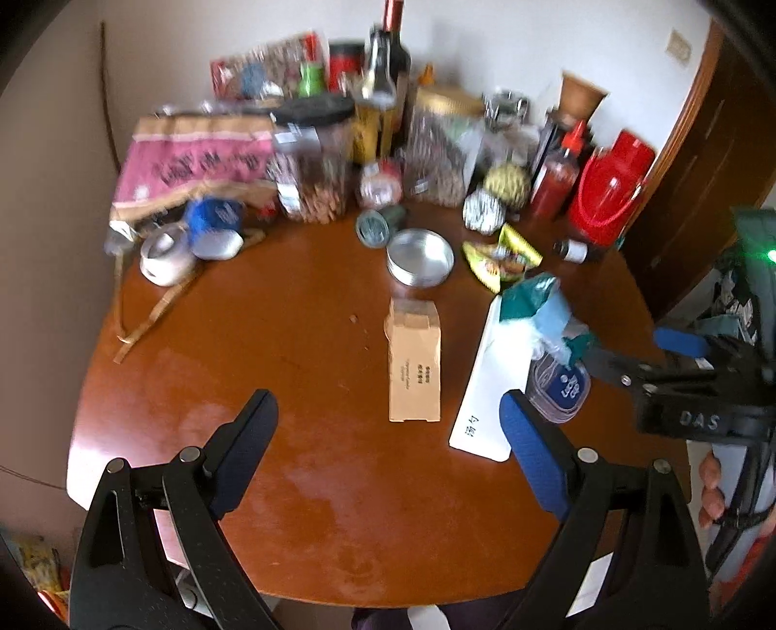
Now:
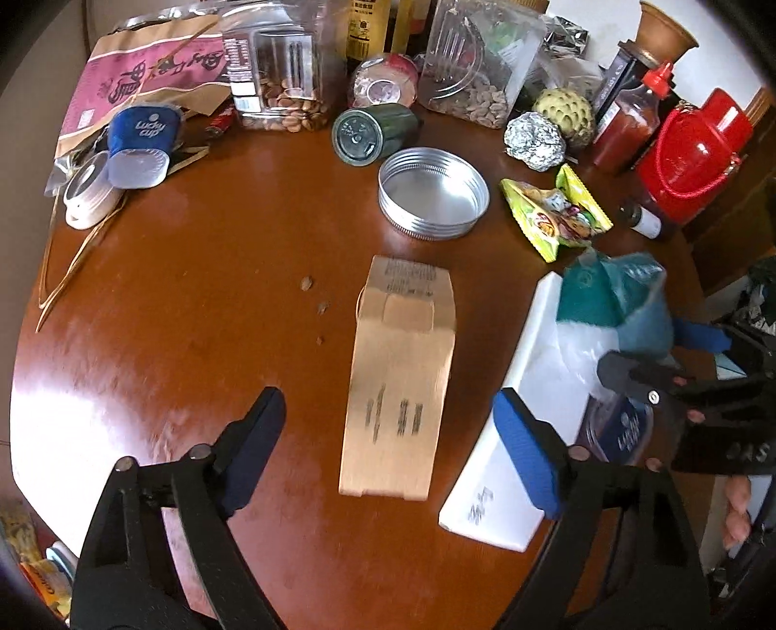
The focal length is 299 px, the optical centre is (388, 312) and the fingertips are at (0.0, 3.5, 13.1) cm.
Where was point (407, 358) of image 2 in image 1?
[419, 345]
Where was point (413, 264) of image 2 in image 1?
[414, 301]
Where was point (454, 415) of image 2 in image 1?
[448, 385]
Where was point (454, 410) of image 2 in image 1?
[448, 382]
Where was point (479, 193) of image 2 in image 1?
[448, 256]
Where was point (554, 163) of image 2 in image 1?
[497, 227]
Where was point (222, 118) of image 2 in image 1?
[270, 209]
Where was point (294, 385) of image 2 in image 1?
[353, 375]
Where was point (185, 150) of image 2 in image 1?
[244, 232]
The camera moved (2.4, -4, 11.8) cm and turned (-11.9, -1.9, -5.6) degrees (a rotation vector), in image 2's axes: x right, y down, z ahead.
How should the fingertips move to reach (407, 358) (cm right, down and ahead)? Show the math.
In image 1: (419, 345)
Lens distortion: small
With the camera's turn undone = (419, 345) rotated by (11.9, 1.9, 5.6) degrees = (429, 286)
Parallax in y = 286 − 358 = -72 px
Pixels from centre = 286 − 312 = -26 px
Depth = (focal length × move down − pixels from centre × move ahead) ÷ parallax = (299 × (-4) − (-26) × 11.8) ÷ (-72) = (-1196 − (-306.8)) ÷ (-72) = -889.2 ÷ (-72) = 12.4 cm
Right of the camera = (x − centre x) × depth ÷ focal length = (407 − 388) × 12.4 ÷ 299 = 0.8 cm
Down from the camera = (y − centre y) × depth ÷ focal length = (358 − 312) × 12.4 ÷ 299 = 1.9 cm
From the fingertips = (right, down, depth) − fingertips = (0.8, 1.9, 12.4) − (0.0, 3.5, 13.1) = (0.8, -1.6, -0.7) cm
Would closing now pinch that exact spot? maybe
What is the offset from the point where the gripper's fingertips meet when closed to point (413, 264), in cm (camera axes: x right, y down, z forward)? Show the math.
In image 1: (414, 301)
Lens distortion: small
With the camera's turn undone = (414, 301) rotated by (11.9, 1.9, 5.6) degrees = (429, 241)
Parallax in y = 241 − 264 = -23 px
Pixels from centre = 241 − 312 = -71 px
Depth = (focal length × move down − pixels from centre × move ahead) ÷ parallax = (299 × (-4) − (-71) × 11.8) ÷ (-23) = (-1196 − (-837.8)) ÷ (-23) = -358.2 ÷ (-23) = 15.6 cm
Right of the camera = (x − centre x) × depth ÷ focal length = (413 − 388) × 15.6 ÷ 299 = 1.3 cm
Down from the camera = (y − centre y) × depth ÷ focal length = (264 − 312) × 15.6 ÷ 299 = -2.5 cm
From the fingertips = (right, down, depth) − fingertips = (1.3, -2.5, 15.6) − (0.0, 3.5, 13.1) = (1.3, -6.0, 2.5) cm
Would closing now pinch that exact spot? no
